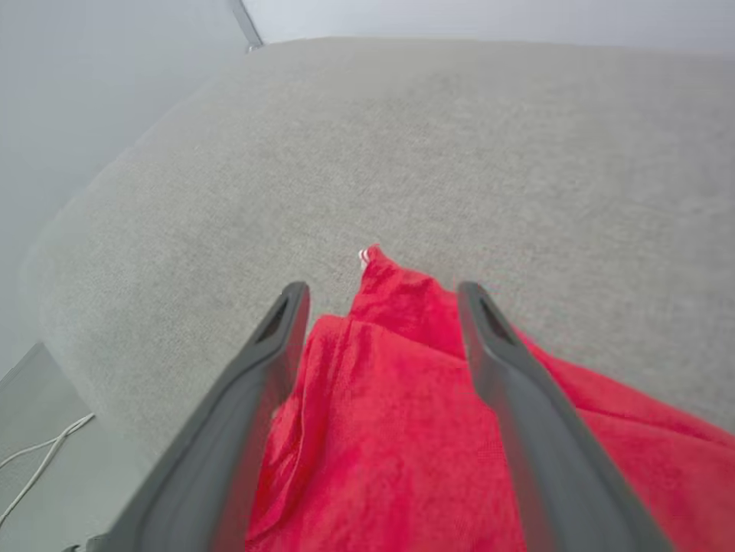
When the crumpled red garment near (387, 429) and the grey cushion near (578, 153) are compared by camera distance, the farther is the grey cushion.
Along the camera's viewing axis, the spot at pixel (573, 336) is 7.3 in out.
The camera is separated from the spot at pixel (325, 320) by 7.7 in.
Measured from the camera, the spot at pixel (703, 377) sits behind the spot at pixel (269, 342) by 2.9 in.
Of the spot at pixel (407, 133) and the spot at pixel (452, 526), the one with the larger depth is the spot at pixel (407, 133).
In this image, the depth of the spot at pixel (63, 290) is roughly 14.8 in.
The distance separating the crumpled red garment near (387, 429) and the grey cushion near (578, 153) is roughly 8.8 in.
